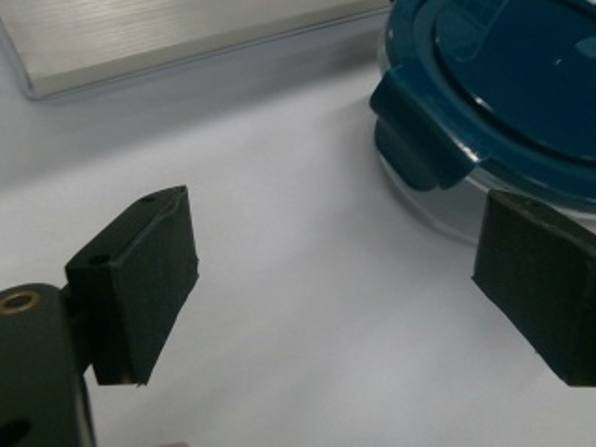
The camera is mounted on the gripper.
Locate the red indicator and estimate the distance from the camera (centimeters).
I can't see the red indicator here.
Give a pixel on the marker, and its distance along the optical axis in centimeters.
I can't answer that: there isn't a marker in the photo.
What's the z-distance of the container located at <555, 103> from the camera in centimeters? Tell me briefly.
Depth: 15.3 centimetres.
